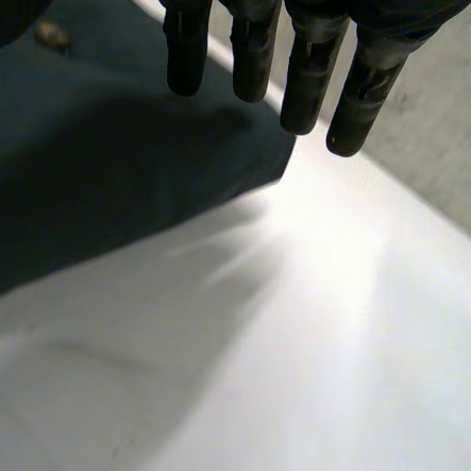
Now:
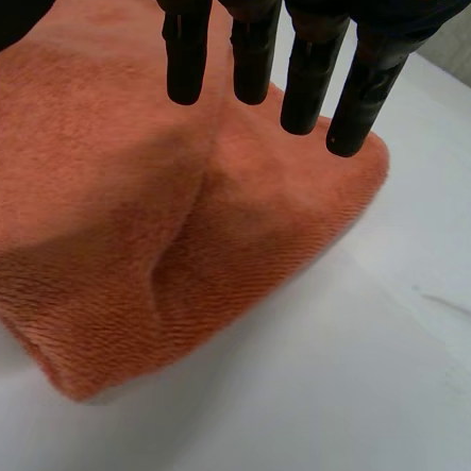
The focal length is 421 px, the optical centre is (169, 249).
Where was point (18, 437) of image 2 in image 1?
out of view
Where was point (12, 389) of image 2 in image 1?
out of view
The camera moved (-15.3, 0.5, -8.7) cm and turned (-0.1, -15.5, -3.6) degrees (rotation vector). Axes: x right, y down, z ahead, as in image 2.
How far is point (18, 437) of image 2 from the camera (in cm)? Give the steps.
In image 1: out of view, so can't triangulate
Estimated depth ~ 13.4 cm
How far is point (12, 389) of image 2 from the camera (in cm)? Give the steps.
In image 1: out of view, so can't triangulate
Estimated depth ~ 14.3 cm
